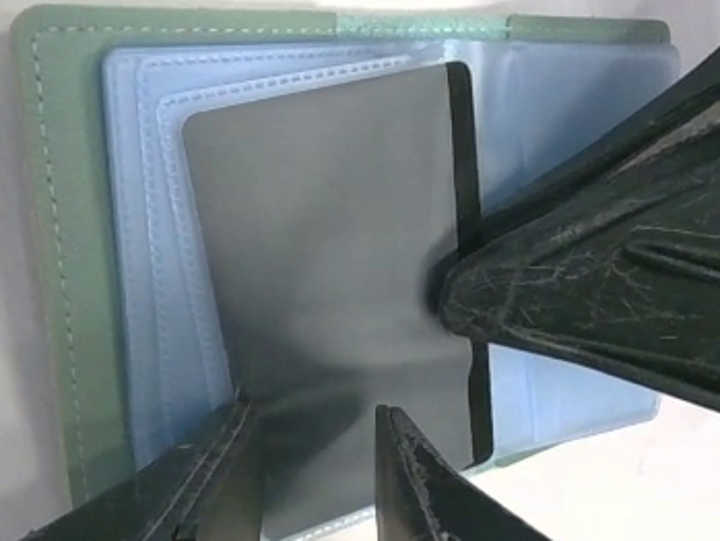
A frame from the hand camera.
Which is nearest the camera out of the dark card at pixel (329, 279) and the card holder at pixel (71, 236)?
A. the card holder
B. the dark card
A
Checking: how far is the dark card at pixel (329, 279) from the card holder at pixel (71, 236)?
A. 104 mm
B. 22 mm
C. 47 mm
C
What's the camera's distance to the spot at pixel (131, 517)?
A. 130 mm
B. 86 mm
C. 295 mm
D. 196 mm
B
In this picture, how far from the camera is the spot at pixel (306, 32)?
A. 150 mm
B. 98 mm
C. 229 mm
A
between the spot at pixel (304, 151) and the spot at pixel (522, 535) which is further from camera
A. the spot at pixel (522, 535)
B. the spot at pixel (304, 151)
B
